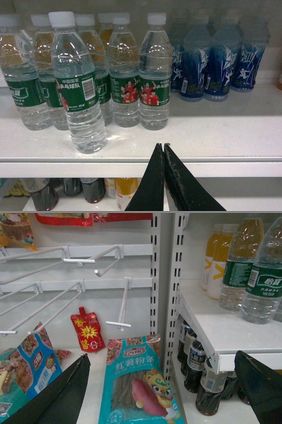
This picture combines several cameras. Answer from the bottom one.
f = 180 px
Estimate the camera's range to the teal noodle packet @ (141, 384). Report lengths in mm. Roughly is fine.
=> 476
Compare the depth of the red pouch @ (88, 330) and pixel (103, 240); which is closer to the camera?
=> pixel (103, 240)
pixel (215, 239) further from lens than pixel (252, 360)
Reply YES or NO.
=> YES
